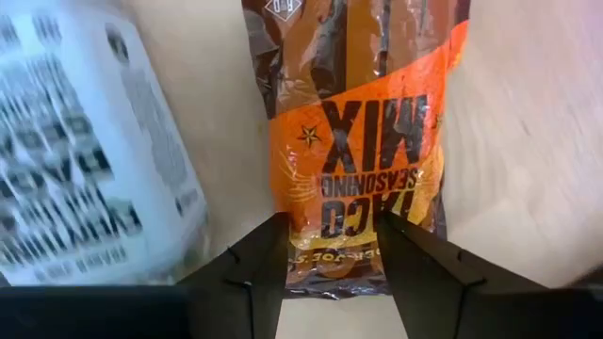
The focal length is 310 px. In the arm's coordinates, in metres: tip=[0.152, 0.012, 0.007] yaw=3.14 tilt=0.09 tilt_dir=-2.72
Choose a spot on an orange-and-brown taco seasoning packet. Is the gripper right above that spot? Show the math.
Orange-and-brown taco seasoning packet: at (363, 161)
Going straight down, the gripper lands at: (332, 223)
Error right in the image: about 0.006 m
Error up in the image: about 0.026 m
Image right, in the arm's axes = (cos(yaw), sin(yaw)) = (cos(3.14), sin(3.14)) = (-1.000, 0.002)
Image up, in the arm's axes = (-sin(yaw), cos(yaw)) = (-0.002, -1.000)
Move = error right * image right + error up * image up = 0.006 * (-1.000, 0.002) + 0.026 * (-0.002, -1.000) = (-0.006, -0.026) m
Target = tip + move = (0.152, 0.012) + (-0.006, -0.026) = (0.146, -0.014) m
Length of the move = sqrt((-0.006)^2 + (-0.026)^2) = 0.027 m
Lined up (within 0.02 m)? 0.027 >= 0.02, so no
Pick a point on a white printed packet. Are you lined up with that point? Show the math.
White printed packet: at (85, 161)
Going straight down, the gripper lands at: (332, 223)
Error right in the image: about -0.061 m
Error up in the image: about 0.033 m
Image right, in the arm's axes = (cos(yaw), sin(yaw)) = (cos(3.14), sin(3.14)) = (-1.000, 0.002)
Image up, in the arm's axes = (-sin(yaw), cos(yaw)) = (-0.002, -1.000)
Move = error right * image right + error up * image up = -0.061 * (-1.000, 0.002) + 0.033 * (-0.002, -1.000) = (0.061, -0.033) m
Target = tip + move = (0.152, 0.012) + (0.061, -0.033) = (0.213, -0.021) m
Length of the move = sqrt(0.061^2 + (-0.033)^2) = 0.069 m
Lined up (within 0.02 m)? 0.069 >= 0.02, so no
